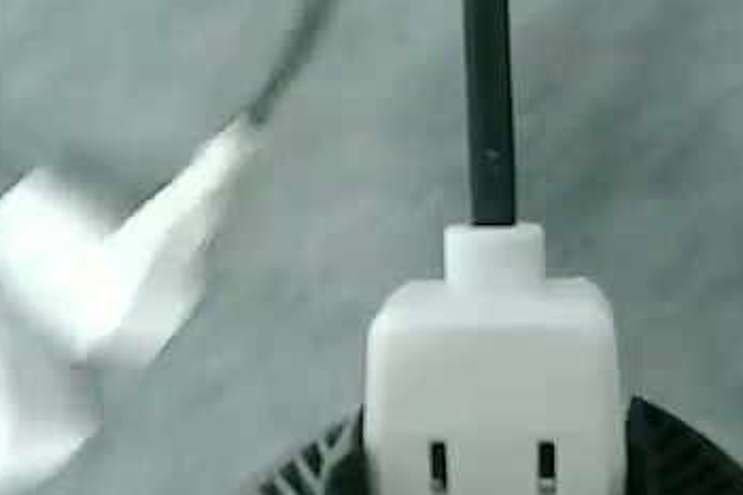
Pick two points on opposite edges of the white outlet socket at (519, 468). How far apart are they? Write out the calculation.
Actual span ≈ 3.2 cm
Edge pixels: (367, 467), (624, 470)
Apparent span = sqrt((624 - 367)^2 + (470 - 467)^2) = 257 px
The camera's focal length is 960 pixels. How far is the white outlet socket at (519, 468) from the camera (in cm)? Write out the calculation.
Distance from the camera = focal length * actual span / apparent span = 960 * 3.2 / 257 = 12.0 cm
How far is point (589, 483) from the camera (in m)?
0.116
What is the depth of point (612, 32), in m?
0.186
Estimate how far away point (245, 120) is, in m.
0.206
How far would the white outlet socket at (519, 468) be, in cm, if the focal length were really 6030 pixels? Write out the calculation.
Distance from the camera = focal length * actual span / apparent span = 6030 * 3.2 / 257 = 75.1 cm
